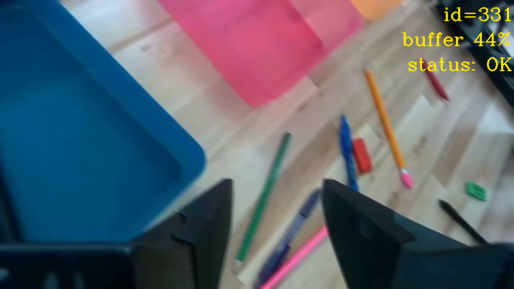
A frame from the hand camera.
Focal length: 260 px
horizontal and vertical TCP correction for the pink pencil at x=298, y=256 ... Right: 1.4 inches, then down: 6.6 inches.
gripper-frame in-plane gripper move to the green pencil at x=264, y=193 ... Left: 0.2 inches, then down: 4.0 inches.
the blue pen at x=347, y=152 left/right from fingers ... Right: 4.4 inches.
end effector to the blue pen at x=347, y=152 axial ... 9.5 inches.
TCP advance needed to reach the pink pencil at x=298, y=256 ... 5.7 inches.
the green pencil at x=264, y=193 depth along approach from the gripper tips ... 6.8 inches.
